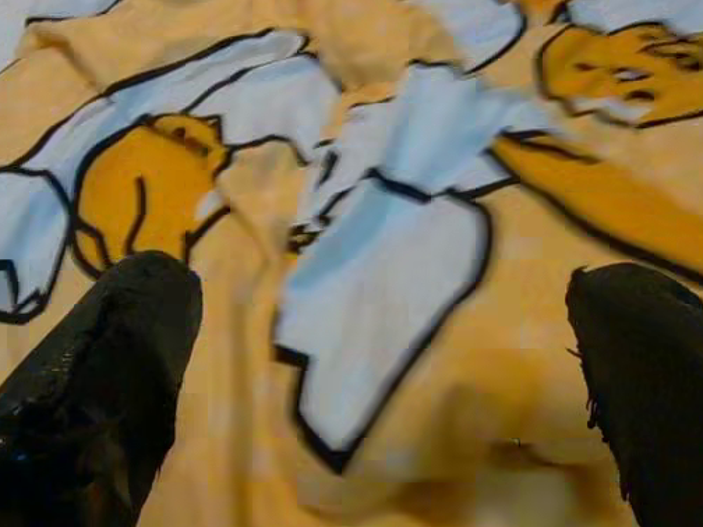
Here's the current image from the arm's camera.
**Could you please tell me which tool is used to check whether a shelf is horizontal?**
A spirit level

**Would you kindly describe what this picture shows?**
Two dark gripper fingers are held over a yellowish fabric printed with cartoon shapes in orange, white and pale blue with black outlines.

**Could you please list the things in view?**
Two dark gripper fingers, cartoon-printed fabric

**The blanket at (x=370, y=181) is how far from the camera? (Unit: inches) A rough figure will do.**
9 inches

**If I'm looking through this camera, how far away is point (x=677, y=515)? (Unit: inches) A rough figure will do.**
3 inches

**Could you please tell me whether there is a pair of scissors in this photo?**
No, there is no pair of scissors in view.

